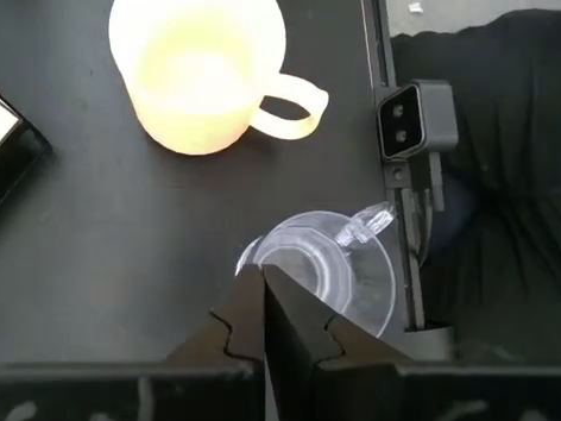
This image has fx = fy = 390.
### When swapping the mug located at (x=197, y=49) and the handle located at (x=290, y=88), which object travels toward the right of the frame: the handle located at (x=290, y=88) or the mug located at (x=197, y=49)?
the mug

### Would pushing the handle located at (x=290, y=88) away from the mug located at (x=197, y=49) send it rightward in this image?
yes

